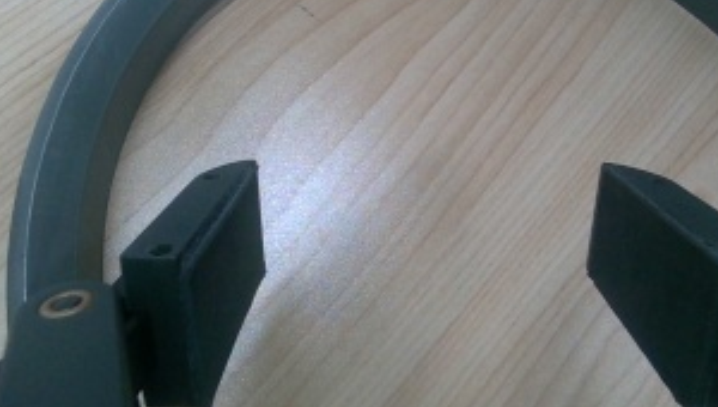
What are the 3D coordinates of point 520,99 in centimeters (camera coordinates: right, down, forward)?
(5.3, -3.4, 16.6)

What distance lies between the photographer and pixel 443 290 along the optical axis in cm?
14.4

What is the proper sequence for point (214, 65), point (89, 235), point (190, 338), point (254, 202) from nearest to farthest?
1. point (190, 338)
2. point (254, 202)
3. point (89, 235)
4. point (214, 65)

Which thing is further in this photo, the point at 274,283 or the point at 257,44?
the point at 257,44

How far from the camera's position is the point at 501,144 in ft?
0.525

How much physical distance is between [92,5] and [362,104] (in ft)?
0.303

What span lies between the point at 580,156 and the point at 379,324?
0.082m

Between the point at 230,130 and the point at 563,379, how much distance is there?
0.382ft

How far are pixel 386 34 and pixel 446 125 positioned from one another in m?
0.038

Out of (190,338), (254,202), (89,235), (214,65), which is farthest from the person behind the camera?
(214,65)

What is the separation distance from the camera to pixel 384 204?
15.1 cm

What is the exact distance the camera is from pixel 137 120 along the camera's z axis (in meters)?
0.153

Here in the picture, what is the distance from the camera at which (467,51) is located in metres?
0.170

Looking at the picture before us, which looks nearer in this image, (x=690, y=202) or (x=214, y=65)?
(x=690, y=202)

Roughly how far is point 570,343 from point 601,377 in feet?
0.038

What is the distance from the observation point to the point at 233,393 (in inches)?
5.19

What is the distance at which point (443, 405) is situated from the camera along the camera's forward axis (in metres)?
0.135

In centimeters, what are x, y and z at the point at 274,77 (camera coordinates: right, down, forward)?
(-2.6, -3.9, 16.2)

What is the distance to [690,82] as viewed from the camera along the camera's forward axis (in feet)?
0.570

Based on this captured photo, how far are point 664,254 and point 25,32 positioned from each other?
0.181 m

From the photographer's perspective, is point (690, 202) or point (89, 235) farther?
point (89, 235)

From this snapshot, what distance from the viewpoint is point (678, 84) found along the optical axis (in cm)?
17.3

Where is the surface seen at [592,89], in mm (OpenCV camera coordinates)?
(79, -38, 169)
